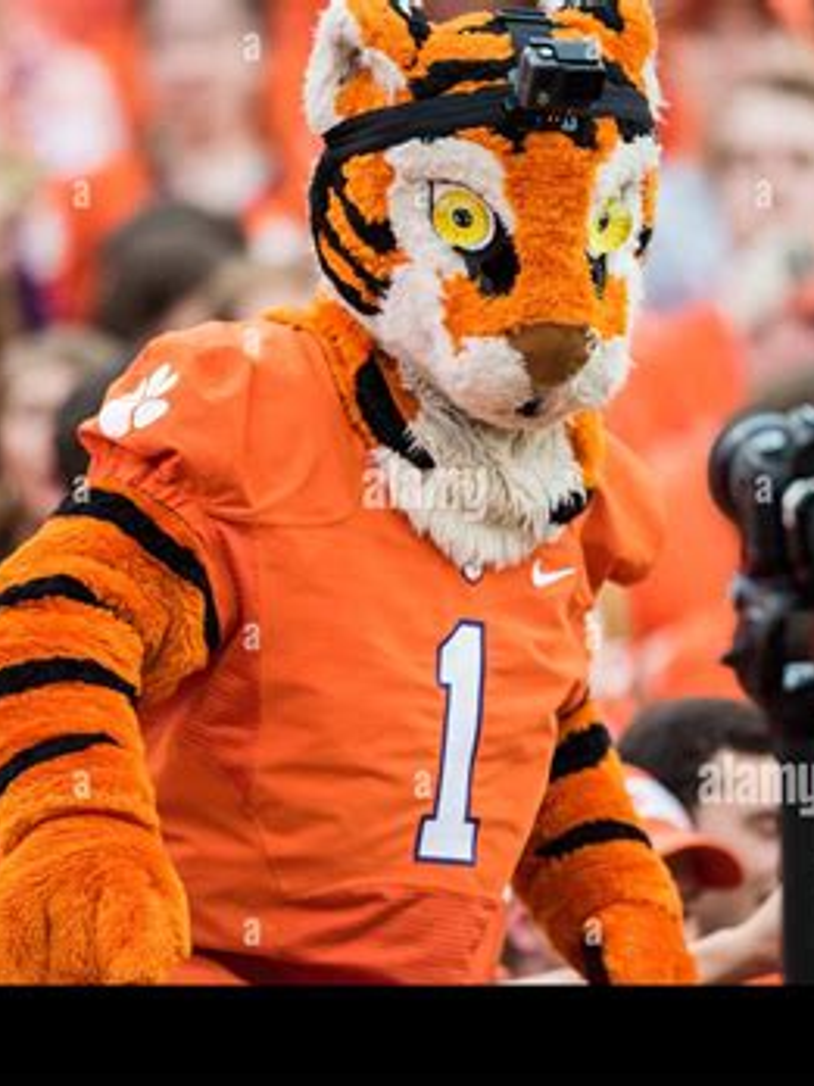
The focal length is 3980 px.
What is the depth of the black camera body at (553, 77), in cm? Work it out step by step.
Edges: (512, 76), (606, 76)
Actual size ≈ 5.9 cm
Size in pixels = 606 − 512 = 94 px
Depth = focal length × actual size ÷ size in pixels = 3980 × 5.9 ÷ 94 = 249.8 cm
